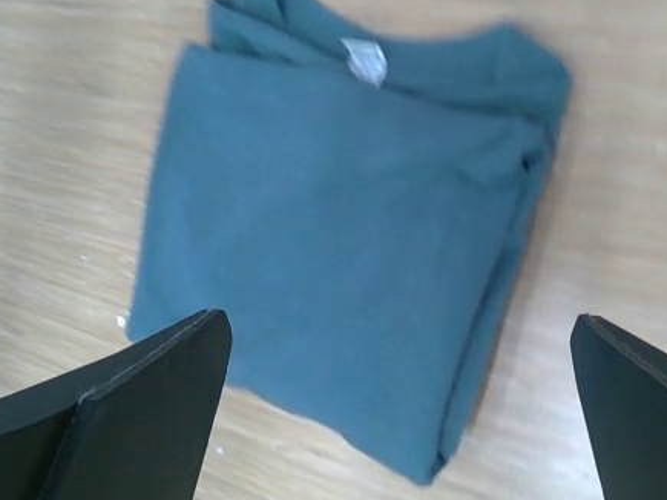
> What's the actual width across the white label at pixel (365, 62) in centimetres? Tell me briefly.
About 2.2 centimetres.
> Say the depth of the white label at pixel (365, 62). (Unit: centimetres) Tell me briefly.
The depth is 34.3 centimetres.
> How much distance separates the camera from the cloth in centimetres? Tell me briefly.
The cloth sits about 32.6 centimetres away.
> How far off is the white label at pixel (365, 62) from the cloth at pixel (351, 215) in centimetres? Tell me briefly.
9.1 centimetres
